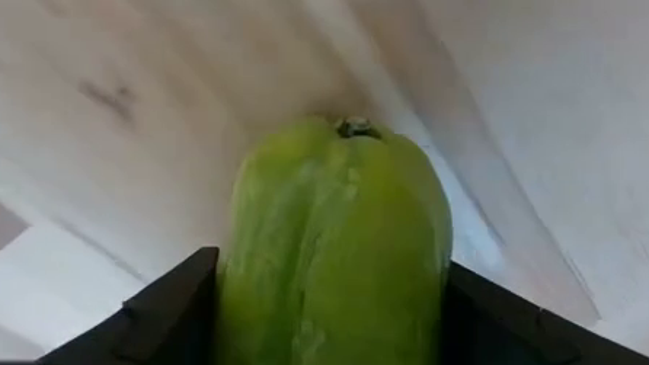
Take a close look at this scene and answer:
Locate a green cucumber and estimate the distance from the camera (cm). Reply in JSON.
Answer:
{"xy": [338, 287], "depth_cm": 7.7}

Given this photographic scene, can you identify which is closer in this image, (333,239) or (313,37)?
(333,239)

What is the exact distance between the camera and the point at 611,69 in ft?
0.384

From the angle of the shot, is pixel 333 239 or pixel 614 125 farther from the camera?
pixel 614 125

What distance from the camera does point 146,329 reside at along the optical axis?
65mm

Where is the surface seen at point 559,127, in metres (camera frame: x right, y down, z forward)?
(0.058, -0.014, 0.123)

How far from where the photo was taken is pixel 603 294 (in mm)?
161

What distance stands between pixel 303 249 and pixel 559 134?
3.15 inches

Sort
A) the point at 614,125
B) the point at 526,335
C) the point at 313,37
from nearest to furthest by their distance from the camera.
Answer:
1. the point at 526,335
2. the point at 313,37
3. the point at 614,125

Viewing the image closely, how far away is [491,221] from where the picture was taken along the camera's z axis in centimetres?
13.5

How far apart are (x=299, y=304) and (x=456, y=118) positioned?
63 mm

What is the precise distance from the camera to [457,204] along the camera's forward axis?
0.425 feet

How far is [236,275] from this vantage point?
0.083 metres

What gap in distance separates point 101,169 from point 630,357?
103 millimetres

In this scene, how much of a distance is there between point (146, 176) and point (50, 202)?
2.4 centimetres

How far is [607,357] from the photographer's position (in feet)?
0.210

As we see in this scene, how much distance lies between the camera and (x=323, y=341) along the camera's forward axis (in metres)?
0.077

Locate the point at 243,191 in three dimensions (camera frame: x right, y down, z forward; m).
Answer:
(-0.015, 0.002, 0.088)
